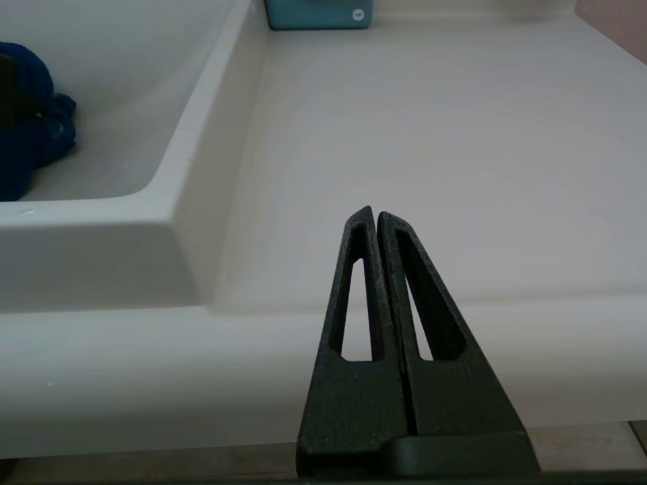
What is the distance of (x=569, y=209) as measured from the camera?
252mm

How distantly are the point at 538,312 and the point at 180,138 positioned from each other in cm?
19.3

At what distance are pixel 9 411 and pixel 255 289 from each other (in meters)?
0.113

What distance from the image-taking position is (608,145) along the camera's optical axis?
0.295m

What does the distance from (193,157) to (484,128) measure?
0.215 m

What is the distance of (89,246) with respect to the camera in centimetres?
18.0

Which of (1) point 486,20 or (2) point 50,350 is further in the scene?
(1) point 486,20

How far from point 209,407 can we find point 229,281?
63mm

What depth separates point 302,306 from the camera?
20.8cm

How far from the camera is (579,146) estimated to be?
0.296 metres

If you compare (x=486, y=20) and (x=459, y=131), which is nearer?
(x=459, y=131)

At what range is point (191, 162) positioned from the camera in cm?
20.9

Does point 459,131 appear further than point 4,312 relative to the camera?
Yes

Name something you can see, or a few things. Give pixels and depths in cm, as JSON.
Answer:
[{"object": "counter", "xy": [453, 135], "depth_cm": 31.2}, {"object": "towel", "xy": [16, 142], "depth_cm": 35.5}, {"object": "basin", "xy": [117, 101], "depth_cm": 44.6}]

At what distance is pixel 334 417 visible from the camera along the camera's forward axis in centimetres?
7.0

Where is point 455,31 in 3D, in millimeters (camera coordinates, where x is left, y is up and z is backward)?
(-141, 225, -453)

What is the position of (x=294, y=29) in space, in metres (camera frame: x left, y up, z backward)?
(0.031, 0.230, -0.467)

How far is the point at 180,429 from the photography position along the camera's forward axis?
19.8 centimetres
